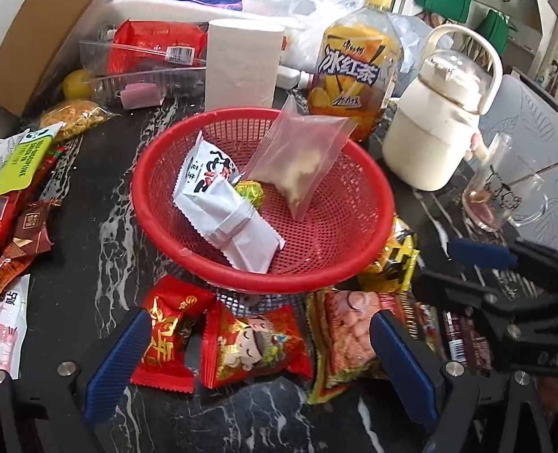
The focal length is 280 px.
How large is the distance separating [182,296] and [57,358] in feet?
0.34

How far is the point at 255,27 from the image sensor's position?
0.21 m

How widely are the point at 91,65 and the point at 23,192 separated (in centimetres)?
22.3

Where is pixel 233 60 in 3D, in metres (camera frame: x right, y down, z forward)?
(-0.040, -0.156, 0.225)

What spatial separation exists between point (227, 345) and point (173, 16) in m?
0.41

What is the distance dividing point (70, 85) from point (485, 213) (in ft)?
1.91

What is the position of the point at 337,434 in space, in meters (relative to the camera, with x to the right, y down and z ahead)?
(0.039, 0.126, 0.132)

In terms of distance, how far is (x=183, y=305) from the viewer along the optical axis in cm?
14.2

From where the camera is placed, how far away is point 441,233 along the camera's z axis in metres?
0.27

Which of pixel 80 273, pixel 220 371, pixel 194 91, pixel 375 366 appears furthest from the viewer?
pixel 194 91

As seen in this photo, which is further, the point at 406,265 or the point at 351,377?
the point at 406,265

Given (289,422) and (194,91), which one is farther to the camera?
(194,91)

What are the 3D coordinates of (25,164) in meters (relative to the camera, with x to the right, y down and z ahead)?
(-0.231, -0.060, 0.170)

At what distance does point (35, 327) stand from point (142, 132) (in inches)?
9.45

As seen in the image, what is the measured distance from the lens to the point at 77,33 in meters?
0.23

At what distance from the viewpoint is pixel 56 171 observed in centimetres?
22.2

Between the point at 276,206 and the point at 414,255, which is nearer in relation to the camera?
the point at 414,255

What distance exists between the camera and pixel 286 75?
406mm

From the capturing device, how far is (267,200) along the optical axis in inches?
9.51

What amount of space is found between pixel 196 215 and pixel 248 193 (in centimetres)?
6.6

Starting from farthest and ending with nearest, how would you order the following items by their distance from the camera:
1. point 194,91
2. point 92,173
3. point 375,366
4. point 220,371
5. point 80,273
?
point 194,91
point 92,173
point 80,273
point 375,366
point 220,371

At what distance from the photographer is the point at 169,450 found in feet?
0.36

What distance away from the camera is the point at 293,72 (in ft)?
1.37
